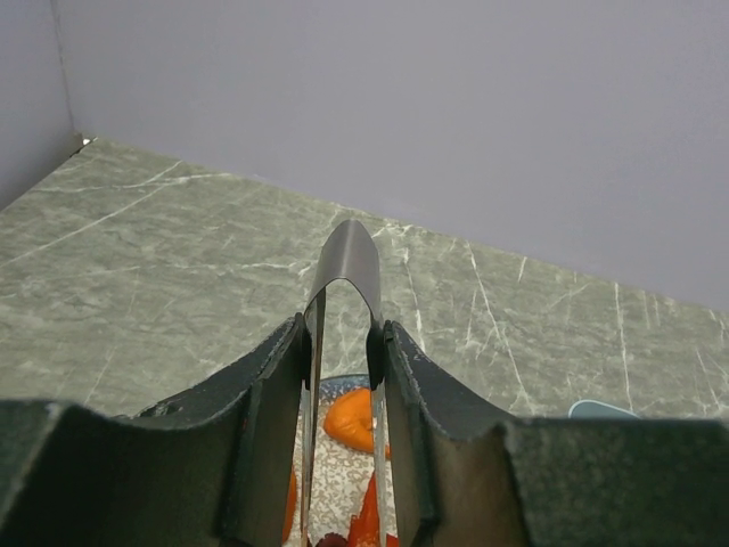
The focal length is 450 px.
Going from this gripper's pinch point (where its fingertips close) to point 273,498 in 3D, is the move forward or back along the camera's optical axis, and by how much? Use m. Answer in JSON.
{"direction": "back", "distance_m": 0.047}

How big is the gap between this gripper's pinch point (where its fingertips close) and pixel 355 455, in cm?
25.1

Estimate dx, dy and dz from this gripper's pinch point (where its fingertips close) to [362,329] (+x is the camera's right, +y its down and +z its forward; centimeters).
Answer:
(0.6, 3.9, 32.6)

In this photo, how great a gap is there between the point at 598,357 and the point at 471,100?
347 mm

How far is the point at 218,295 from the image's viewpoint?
0.459 metres

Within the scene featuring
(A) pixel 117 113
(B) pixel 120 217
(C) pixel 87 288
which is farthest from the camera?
(A) pixel 117 113

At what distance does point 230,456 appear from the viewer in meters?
0.069

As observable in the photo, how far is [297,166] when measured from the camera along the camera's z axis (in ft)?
1.999

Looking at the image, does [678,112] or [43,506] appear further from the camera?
[678,112]

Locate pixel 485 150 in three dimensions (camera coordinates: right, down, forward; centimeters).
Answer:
(15.7, -16.0, 56.8)

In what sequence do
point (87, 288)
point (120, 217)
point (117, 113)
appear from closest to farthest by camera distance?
point (87, 288), point (120, 217), point (117, 113)

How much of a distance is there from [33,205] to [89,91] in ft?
0.604

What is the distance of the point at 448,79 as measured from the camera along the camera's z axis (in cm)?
52.0

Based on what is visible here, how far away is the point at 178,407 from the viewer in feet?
0.248

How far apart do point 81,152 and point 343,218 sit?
34.8 centimetres

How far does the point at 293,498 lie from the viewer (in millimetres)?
317

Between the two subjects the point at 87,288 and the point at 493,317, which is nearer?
the point at 87,288

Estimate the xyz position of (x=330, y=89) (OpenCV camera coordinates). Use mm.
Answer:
(-39, -228, 542)

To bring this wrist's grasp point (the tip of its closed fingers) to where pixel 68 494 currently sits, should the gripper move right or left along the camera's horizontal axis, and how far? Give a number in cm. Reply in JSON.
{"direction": "left", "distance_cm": 1.9}

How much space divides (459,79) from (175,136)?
0.376m

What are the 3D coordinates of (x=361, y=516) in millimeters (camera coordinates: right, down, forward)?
(-1, 179, 329)

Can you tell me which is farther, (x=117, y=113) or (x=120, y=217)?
(x=117, y=113)

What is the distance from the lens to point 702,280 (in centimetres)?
65.6

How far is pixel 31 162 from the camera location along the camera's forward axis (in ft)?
1.736

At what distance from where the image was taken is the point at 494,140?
559mm

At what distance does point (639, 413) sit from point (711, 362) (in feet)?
0.618

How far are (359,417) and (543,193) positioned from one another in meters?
0.404
